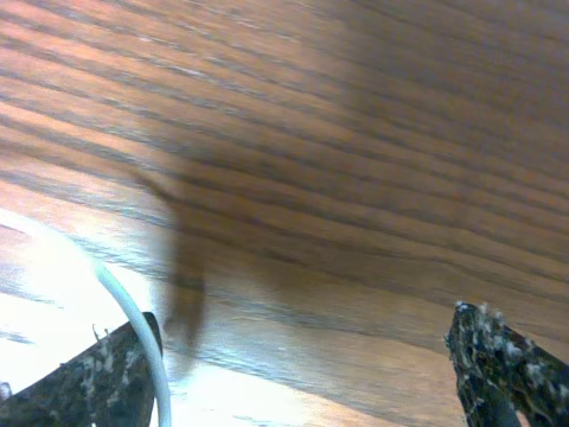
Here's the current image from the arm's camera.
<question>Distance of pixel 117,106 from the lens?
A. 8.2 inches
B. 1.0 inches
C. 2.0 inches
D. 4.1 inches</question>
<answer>D</answer>
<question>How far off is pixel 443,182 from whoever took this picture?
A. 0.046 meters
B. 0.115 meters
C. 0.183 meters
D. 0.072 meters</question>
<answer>B</answer>
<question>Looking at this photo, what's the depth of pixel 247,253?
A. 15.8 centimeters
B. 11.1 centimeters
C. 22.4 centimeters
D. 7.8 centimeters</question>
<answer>B</answer>
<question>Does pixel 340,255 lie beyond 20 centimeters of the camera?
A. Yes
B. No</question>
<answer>B</answer>
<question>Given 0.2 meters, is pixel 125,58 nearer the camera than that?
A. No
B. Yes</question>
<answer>B</answer>
